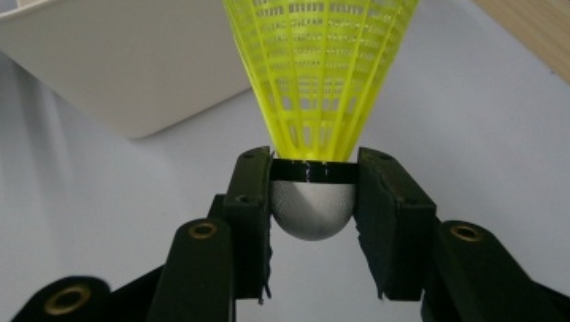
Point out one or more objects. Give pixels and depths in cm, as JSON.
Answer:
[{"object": "yellow plastic shuttlecock", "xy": [323, 61], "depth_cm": 8.2}]

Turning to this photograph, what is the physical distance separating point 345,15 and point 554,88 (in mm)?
286

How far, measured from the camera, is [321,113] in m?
0.086

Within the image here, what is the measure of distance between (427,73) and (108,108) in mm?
253

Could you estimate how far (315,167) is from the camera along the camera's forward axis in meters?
0.089

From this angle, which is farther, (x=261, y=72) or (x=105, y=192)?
(x=105, y=192)

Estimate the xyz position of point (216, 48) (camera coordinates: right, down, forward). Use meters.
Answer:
(-0.046, -0.076, 0.229)

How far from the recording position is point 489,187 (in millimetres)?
253

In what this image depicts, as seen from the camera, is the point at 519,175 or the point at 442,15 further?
the point at 442,15

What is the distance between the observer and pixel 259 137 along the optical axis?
0.283 m

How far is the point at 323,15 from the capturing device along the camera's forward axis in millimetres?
79

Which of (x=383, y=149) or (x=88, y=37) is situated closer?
(x=88, y=37)

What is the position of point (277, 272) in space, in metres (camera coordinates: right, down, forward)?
(-0.006, 0.077, 0.242)

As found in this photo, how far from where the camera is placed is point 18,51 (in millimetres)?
169

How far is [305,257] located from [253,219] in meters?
0.182

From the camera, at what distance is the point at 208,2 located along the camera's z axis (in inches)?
7.58

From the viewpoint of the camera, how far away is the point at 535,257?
0.762ft

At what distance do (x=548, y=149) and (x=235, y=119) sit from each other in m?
0.242
